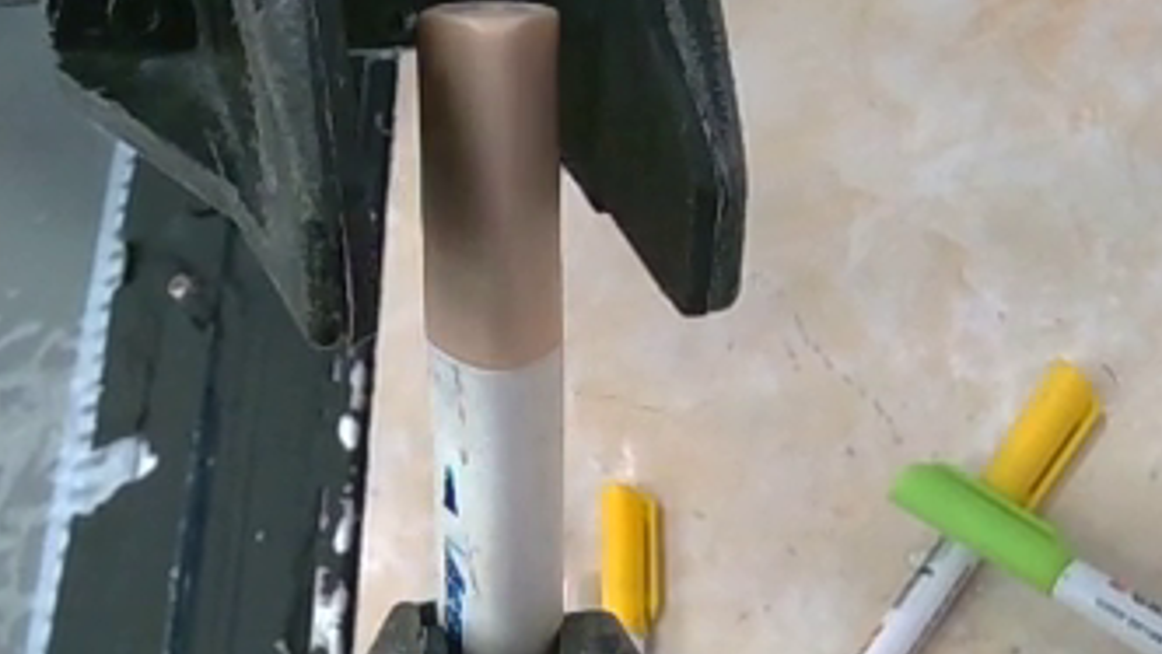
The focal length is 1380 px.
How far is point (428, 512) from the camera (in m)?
0.40
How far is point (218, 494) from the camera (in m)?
0.44
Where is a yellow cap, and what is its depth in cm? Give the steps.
Position in the image: (1062, 417)
Opposite edges: (1007, 494), (1085, 377)
Size in the image = √((1085 - 1007)² + (494 - 377)²) = 141 px
Physical size ≈ 3.2 cm
Depth = focal length × physical size / size in the image = 1380 × 3.2 / 141 = 31.3 cm
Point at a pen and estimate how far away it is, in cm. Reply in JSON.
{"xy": [946, 498], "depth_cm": 30.3}
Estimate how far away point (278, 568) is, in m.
0.42
